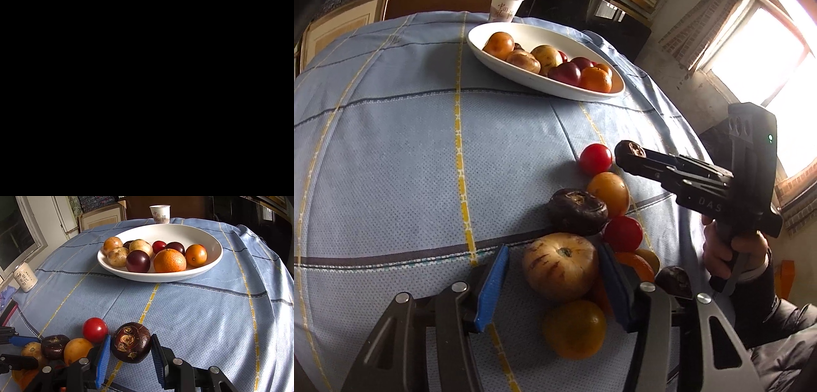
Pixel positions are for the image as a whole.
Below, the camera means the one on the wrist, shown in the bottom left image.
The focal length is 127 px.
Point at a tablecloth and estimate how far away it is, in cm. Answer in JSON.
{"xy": [202, 313], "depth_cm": 14.5}
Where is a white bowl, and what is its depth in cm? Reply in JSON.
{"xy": [215, 261], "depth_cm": 14.9}
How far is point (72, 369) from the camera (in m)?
0.068
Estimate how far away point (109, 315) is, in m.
0.176
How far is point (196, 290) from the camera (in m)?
0.171
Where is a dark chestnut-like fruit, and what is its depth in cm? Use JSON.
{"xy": [131, 345], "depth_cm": 10.8}
